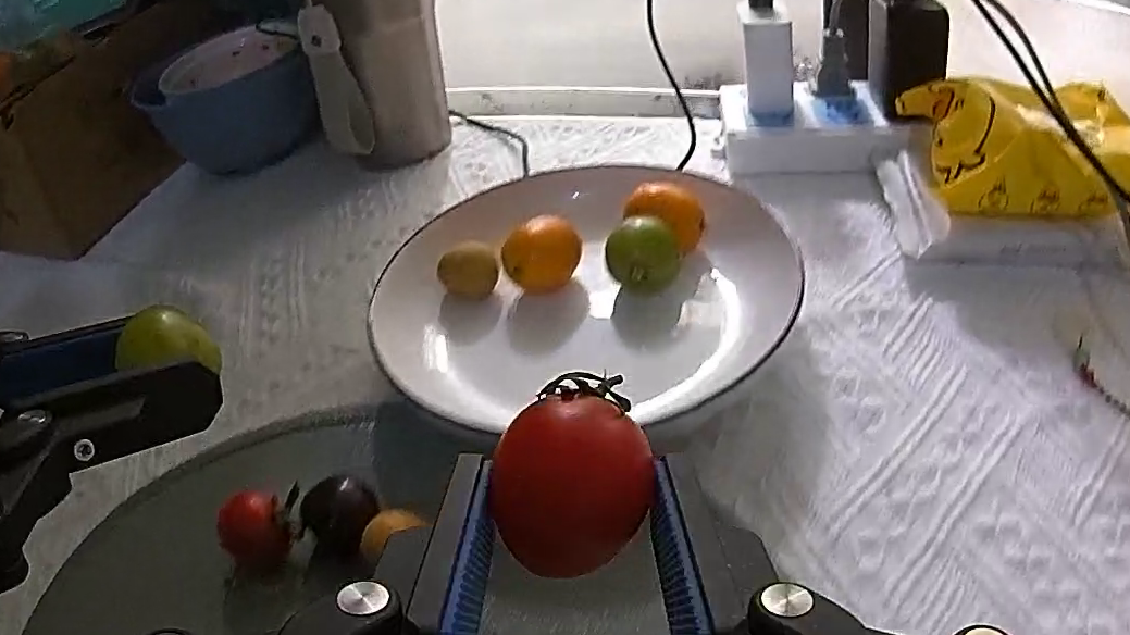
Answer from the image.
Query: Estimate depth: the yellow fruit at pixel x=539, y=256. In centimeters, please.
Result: The range from the camera to the yellow fruit at pixel x=539, y=256 is 28.5 cm.
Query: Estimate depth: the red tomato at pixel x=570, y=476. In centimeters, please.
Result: The range from the camera to the red tomato at pixel x=570, y=476 is 10.7 cm.
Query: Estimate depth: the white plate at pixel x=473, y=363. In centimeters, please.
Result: The range from the camera to the white plate at pixel x=473, y=363 is 27.4 cm.
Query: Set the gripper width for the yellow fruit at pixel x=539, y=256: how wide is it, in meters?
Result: The yellow fruit at pixel x=539, y=256 is roughly 0.035 m across.
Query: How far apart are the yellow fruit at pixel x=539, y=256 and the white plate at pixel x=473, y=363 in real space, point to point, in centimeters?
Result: As the crow flies, the yellow fruit at pixel x=539, y=256 to the white plate at pixel x=473, y=363 is 5.4 cm.
